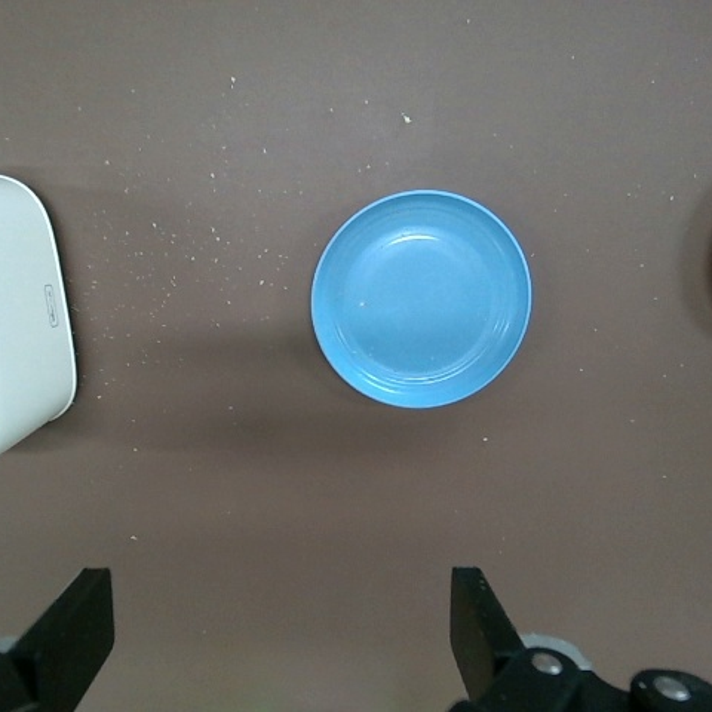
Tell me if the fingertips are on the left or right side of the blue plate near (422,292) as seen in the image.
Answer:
left
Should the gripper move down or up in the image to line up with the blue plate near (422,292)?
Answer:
up
